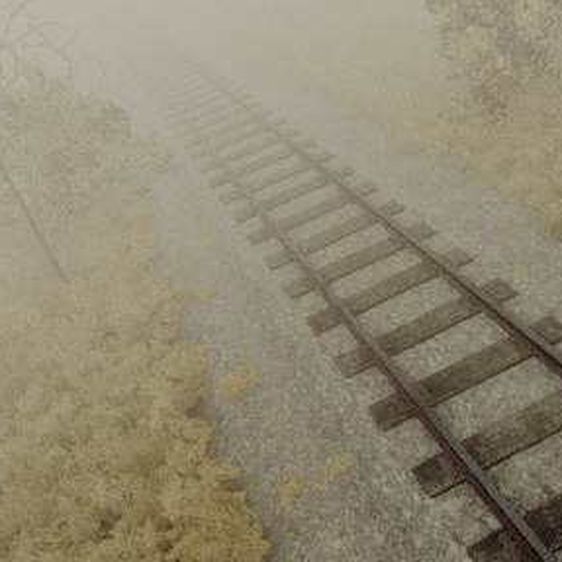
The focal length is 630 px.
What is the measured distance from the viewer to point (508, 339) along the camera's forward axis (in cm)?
721

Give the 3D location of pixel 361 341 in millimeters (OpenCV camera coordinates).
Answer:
(1054, 790, 7977)

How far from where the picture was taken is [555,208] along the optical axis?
8.93m

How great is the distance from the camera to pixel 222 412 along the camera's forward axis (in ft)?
26.9

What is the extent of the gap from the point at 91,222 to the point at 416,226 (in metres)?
8.41

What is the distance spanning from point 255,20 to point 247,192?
727 inches

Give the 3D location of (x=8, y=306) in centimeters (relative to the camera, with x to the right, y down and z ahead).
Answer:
(-510, 51, 1225)

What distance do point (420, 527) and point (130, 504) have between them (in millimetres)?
3426

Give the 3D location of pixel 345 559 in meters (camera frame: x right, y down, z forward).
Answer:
(0.63, 2.66, 5.83)

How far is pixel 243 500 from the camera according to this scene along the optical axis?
276 inches

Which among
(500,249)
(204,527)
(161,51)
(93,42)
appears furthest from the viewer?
(93,42)

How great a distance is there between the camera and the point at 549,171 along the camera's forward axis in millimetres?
10791

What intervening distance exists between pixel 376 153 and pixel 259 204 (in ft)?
9.71

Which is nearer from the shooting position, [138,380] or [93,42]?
[138,380]

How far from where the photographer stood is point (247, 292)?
10137 mm

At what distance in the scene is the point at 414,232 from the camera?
9773 millimetres

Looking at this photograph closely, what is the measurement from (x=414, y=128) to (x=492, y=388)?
8.57 metres

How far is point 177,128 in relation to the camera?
59.2 ft

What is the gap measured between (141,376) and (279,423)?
2.87 m

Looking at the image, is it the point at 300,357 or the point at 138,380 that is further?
the point at 138,380

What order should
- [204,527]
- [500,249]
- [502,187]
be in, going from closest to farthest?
[204,527] → [500,249] → [502,187]

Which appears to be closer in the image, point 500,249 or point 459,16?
point 500,249

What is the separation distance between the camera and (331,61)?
1957 cm
